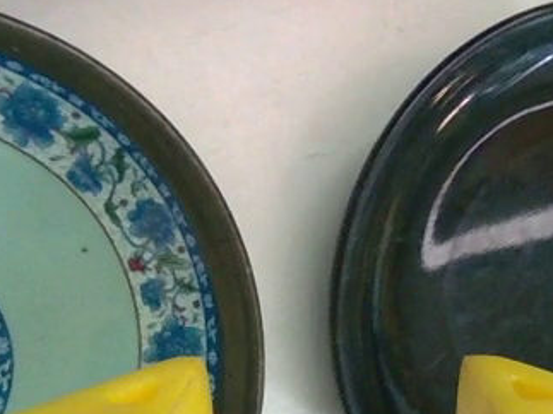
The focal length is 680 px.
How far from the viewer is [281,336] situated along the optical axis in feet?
0.561

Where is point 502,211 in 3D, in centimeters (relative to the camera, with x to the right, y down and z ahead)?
(6.2, 0.1, 18.1)

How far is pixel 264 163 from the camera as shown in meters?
0.168

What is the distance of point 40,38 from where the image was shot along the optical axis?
0.133 meters

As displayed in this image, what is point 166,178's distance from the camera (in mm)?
146

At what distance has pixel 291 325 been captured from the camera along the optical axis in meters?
0.172

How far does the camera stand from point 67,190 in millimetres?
147

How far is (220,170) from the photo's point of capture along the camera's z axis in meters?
0.165

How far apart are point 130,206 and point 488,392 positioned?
0.092 metres

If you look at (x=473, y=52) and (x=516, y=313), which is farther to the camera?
(x=516, y=313)

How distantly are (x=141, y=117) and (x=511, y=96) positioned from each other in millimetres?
94

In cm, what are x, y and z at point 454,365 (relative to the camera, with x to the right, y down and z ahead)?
(4.7, 4.1, 17.7)

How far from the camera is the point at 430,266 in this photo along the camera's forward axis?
17.4 centimetres

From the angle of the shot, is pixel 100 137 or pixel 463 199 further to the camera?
pixel 463 199

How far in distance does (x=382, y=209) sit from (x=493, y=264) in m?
0.043

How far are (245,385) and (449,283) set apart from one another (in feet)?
0.197

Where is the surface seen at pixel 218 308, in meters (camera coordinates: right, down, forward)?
(-0.013, 0.022, 0.152)

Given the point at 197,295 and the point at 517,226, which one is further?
the point at 517,226

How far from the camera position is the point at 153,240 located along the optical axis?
15.0cm

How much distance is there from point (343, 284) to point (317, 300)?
0.059 feet
